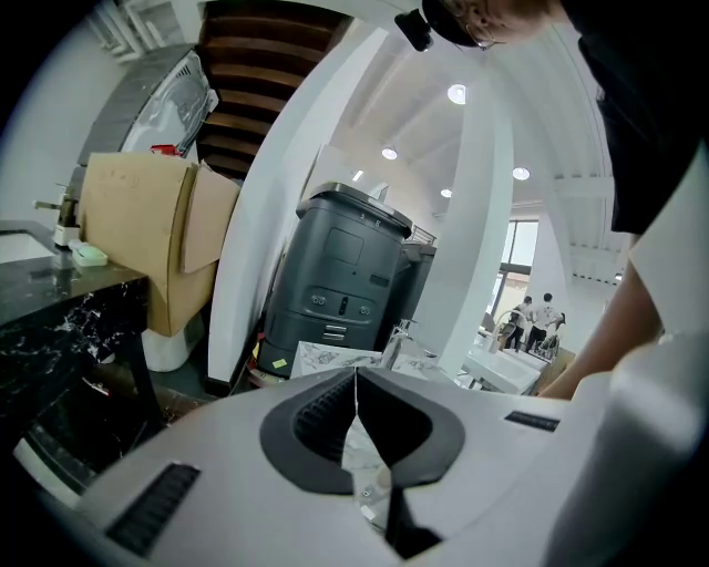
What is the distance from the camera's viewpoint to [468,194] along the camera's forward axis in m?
0.63

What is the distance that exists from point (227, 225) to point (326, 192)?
38.3 cm

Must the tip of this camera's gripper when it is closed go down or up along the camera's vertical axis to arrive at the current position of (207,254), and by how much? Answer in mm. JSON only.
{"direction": "up", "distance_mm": 146}

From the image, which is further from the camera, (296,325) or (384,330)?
(384,330)

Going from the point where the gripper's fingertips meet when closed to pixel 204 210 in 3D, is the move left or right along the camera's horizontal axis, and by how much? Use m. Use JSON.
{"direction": "left", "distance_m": 0.377}

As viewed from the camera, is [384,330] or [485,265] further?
[384,330]

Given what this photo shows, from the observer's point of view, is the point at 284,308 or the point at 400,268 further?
the point at 400,268

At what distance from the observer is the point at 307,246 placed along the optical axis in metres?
0.66

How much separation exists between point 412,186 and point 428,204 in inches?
30.19

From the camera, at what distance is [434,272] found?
0.75m

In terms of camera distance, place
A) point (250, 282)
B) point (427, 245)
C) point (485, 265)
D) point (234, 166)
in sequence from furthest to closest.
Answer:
point (234, 166) → point (427, 245) → point (250, 282) → point (485, 265)

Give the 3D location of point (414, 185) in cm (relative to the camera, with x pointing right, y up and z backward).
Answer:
(189.4, 314.8, -459.7)

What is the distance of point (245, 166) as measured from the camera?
61.48 inches

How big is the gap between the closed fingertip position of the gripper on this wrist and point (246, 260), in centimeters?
57.2

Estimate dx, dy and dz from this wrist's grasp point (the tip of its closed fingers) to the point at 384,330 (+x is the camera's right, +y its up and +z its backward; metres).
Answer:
(0.205, -0.254, -1.015)

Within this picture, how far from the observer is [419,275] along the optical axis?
1.04 metres

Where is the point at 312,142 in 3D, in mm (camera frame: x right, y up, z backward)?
(-271, 954, -890)

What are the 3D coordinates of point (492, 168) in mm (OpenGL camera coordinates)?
(604, 514, -517)

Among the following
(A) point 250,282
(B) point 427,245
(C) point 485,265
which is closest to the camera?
(C) point 485,265

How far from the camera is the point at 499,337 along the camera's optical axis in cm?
99.2

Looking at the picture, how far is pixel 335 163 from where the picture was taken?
1561mm

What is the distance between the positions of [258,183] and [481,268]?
0.87m

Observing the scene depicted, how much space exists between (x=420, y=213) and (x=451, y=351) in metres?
5.28

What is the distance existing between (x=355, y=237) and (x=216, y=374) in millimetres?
834

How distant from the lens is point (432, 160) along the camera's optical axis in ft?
13.77

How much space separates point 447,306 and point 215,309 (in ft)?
2.92

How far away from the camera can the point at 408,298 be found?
1.09 metres
